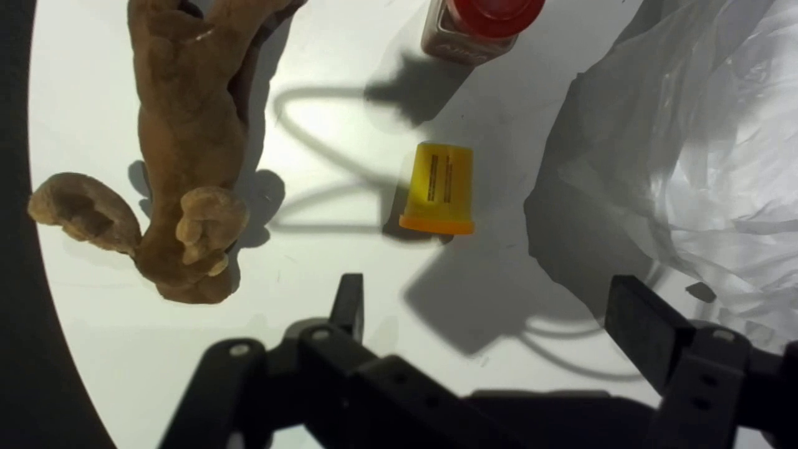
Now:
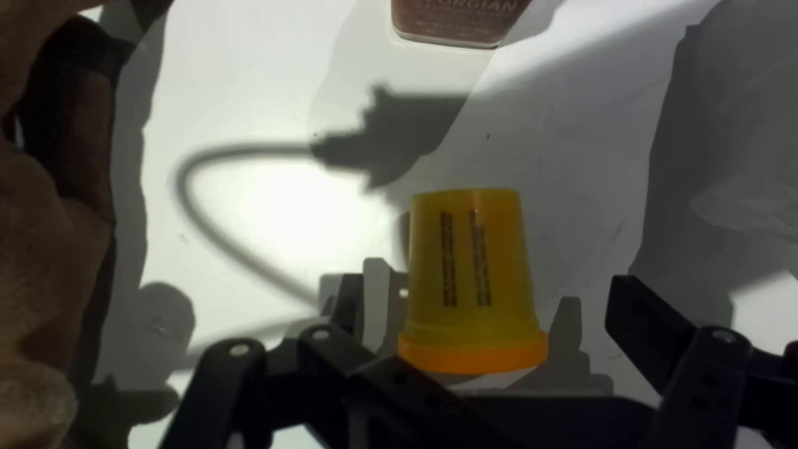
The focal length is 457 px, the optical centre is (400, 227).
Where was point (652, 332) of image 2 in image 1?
on the gripper
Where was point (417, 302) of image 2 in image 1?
[413, 197]
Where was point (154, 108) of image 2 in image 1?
[278, 69]
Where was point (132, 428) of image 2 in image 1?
[240, 249]
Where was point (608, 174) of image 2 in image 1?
[522, 146]
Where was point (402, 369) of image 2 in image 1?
on the gripper
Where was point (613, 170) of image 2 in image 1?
[526, 144]
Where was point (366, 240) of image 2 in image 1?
[387, 163]
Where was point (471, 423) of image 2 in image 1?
on the gripper
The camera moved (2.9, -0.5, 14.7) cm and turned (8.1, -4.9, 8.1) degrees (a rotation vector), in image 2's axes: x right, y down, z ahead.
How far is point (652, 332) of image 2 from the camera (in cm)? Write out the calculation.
Same point in image 1: it moves with the camera, so can't triangulate
Estimated depth ≈ 13.3 cm
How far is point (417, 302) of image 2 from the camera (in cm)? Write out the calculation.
Same point in image 1: (413, 197)
Lens distortion: small
Corrected for the turn = (413, 197) rotated by (-8.1, 4.9, -8.1) degrees = (452, 257)
Shift in y = 257 − 302 = -45 px
Pixels from centre = 257 − 227 = 30 px
Depth = (focal length × move down − pixels from centre × move ahead) ÷ shift = (457 × (-0.5) − 30 × 14.7) ÷ (-45) = (-228.5 − 441) ÷ (-45) = -669.5 ÷ (-45) = 14.9 cm
